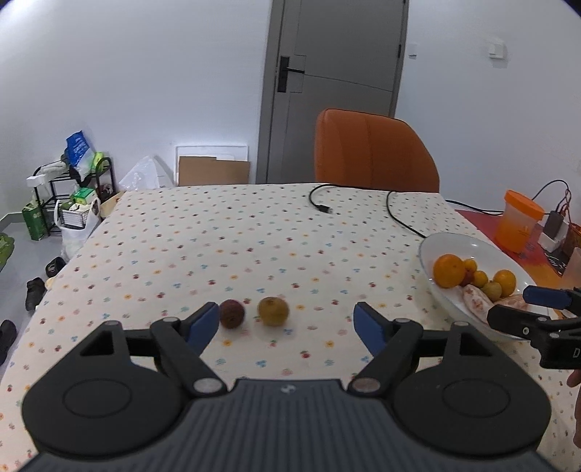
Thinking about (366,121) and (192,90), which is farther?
(192,90)

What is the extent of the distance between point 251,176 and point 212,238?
4.738 ft

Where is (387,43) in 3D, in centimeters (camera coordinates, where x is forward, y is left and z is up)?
(132.8, -64.8, 130.3)

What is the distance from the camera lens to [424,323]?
9.73 inches

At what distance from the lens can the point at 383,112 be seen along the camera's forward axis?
1602 millimetres

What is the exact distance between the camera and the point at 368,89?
1.503m

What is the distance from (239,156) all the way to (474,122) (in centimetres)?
135.0

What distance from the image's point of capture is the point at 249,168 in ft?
5.543

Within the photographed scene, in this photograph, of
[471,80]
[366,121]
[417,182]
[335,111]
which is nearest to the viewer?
[335,111]

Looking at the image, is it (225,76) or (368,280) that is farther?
(225,76)

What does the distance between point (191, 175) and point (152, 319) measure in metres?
1.516

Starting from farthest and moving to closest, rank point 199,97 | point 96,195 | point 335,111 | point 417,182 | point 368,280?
point 199,97
point 96,195
point 417,182
point 335,111
point 368,280

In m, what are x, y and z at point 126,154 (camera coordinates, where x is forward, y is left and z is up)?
(1.489, 1.070, 0.579)

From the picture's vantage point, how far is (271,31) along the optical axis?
1230mm

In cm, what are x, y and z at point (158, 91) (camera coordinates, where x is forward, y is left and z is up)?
(132.7, 78.9, 92.0)

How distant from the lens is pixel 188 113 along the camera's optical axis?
144.4 cm

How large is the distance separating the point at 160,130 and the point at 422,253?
167.3cm

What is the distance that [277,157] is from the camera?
66.03 inches

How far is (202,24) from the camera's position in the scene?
1148mm

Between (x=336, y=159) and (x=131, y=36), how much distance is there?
1.587 metres

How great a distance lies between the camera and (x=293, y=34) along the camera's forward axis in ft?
4.133

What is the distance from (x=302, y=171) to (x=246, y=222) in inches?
56.76
